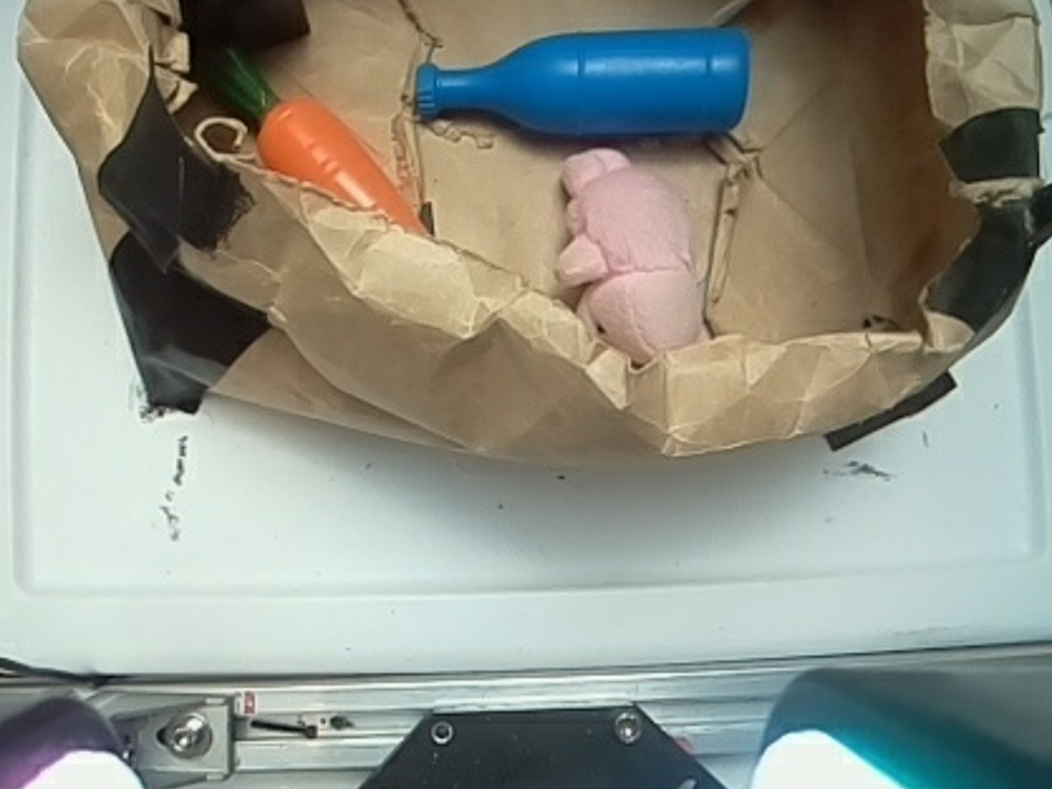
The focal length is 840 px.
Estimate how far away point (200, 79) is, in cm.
29.0
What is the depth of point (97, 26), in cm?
21.2
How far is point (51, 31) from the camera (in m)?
0.21
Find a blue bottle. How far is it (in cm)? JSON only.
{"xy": [594, 81], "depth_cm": 27.6}
